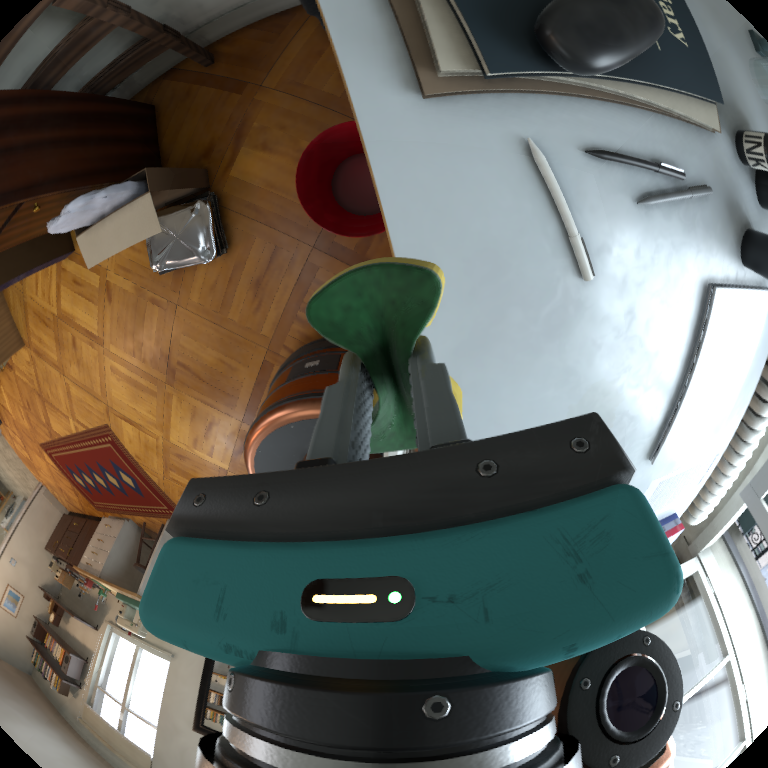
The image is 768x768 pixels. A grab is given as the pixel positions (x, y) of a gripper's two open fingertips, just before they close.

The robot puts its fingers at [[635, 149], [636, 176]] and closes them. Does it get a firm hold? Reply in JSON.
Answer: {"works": true}

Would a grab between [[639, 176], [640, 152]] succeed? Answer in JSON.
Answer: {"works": true}

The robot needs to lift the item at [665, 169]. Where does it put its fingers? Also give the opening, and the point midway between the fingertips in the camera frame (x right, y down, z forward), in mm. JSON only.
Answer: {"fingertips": [[637, 148], [638, 178]], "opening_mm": 31, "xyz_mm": [243, -211, 170]}

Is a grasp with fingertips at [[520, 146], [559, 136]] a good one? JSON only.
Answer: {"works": false, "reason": "off_balance"}

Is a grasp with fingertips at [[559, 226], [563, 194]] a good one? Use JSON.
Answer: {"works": false, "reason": "slips"}

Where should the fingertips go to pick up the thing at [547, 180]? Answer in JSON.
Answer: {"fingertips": [[549, 218], [574, 205]]}

